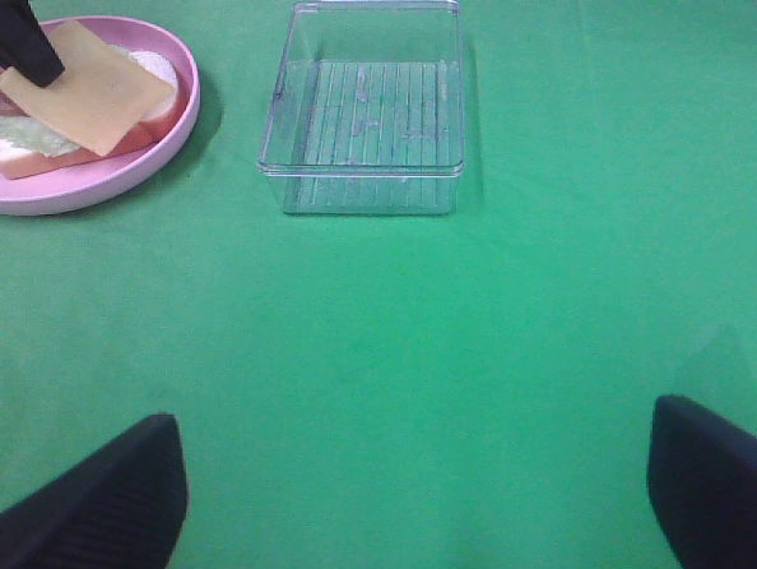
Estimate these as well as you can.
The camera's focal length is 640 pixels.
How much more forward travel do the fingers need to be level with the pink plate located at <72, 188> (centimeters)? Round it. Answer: 32 centimeters.
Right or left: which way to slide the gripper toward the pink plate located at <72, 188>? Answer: Left.
